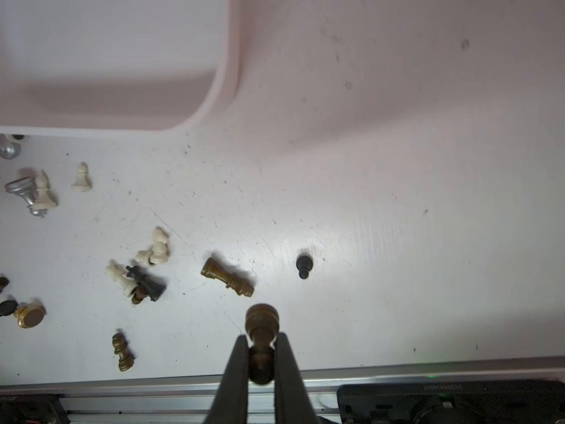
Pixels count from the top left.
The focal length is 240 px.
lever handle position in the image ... Lever handle not visible
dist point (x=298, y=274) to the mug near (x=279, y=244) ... Not in this picture
